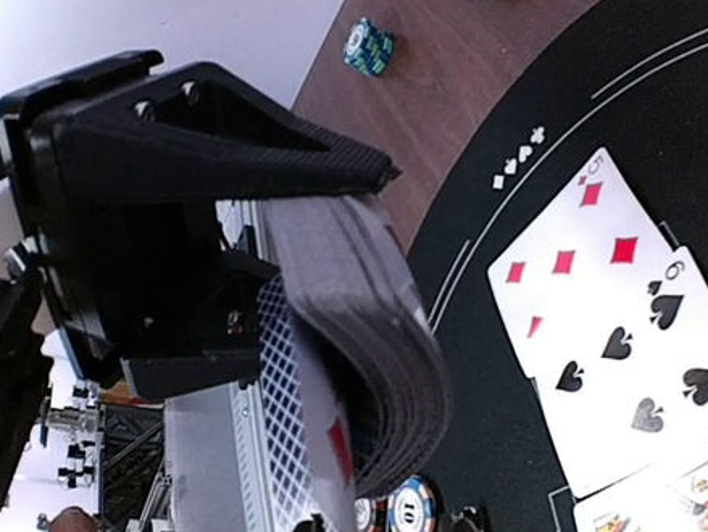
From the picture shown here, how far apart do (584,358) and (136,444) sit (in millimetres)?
3603

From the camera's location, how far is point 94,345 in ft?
0.53

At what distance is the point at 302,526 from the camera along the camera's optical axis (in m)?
0.08

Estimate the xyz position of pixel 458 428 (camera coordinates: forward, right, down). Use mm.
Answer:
(259, 51, 80)

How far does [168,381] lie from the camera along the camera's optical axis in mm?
153

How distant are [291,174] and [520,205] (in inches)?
6.20

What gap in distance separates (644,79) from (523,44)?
92 mm

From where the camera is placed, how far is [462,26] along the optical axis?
0.33 meters

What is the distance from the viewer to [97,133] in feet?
0.38

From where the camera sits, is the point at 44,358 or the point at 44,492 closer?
the point at 44,358

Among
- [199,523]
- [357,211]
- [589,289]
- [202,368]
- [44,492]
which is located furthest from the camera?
[44,492]

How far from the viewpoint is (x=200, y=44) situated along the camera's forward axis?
0.59m

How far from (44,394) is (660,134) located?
21.9cm

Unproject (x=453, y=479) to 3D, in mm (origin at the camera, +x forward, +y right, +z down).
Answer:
(254, 49, 106)

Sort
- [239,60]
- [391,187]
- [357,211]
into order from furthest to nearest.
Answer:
[239,60] → [391,187] → [357,211]

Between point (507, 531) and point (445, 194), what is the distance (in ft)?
0.60

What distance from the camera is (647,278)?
179 mm

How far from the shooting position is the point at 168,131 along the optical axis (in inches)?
4.80

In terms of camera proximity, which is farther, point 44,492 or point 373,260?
point 44,492

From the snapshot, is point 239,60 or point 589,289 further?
point 239,60

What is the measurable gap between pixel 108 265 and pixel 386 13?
37.3cm

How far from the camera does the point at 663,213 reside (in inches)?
6.99

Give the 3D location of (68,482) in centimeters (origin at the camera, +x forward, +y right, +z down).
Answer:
(308.1, -187.9, 142.7)
